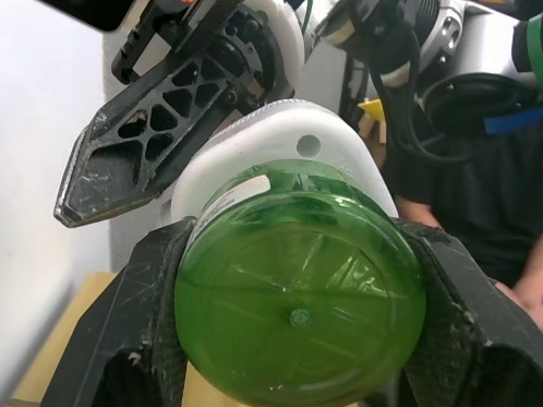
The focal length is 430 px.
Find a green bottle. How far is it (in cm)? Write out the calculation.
Pixel: (301, 301)
Opposite edges: (214, 386), (375, 205)
Apparent size = sqrt((375 - 214)^2 + (386 - 205)^2) = 242 px
Real size: about 4.2 cm
Distance = focal length * real size / apparent size = 430 * 4.2 / 242 = 7.5 cm
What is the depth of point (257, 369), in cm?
7.2
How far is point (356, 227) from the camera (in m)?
0.067
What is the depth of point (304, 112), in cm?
9.7
